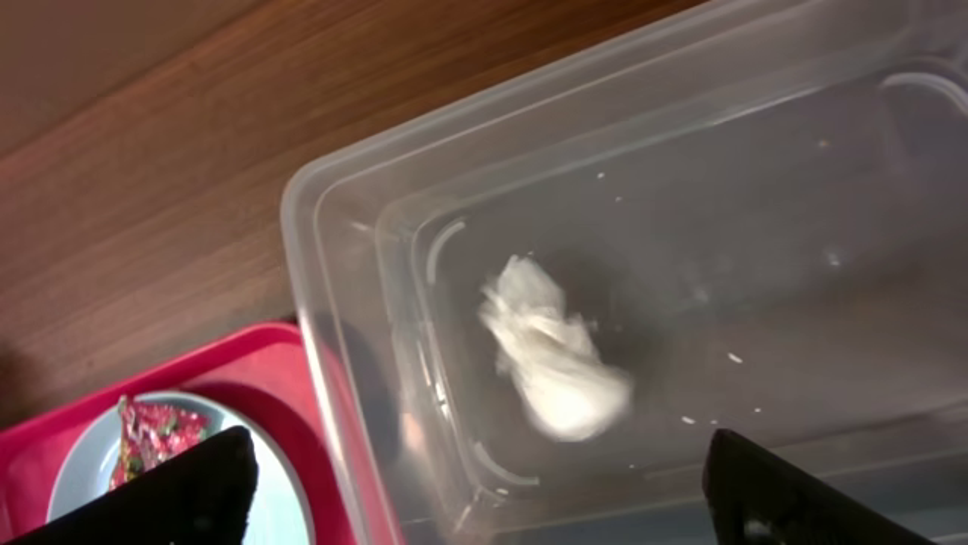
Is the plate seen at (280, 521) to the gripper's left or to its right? left
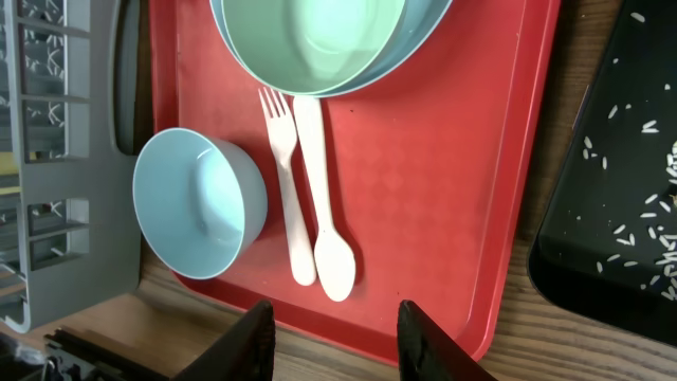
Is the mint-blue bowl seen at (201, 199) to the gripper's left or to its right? left
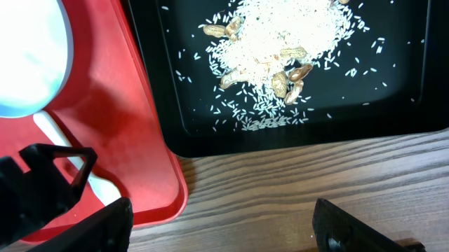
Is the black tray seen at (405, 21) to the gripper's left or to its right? right
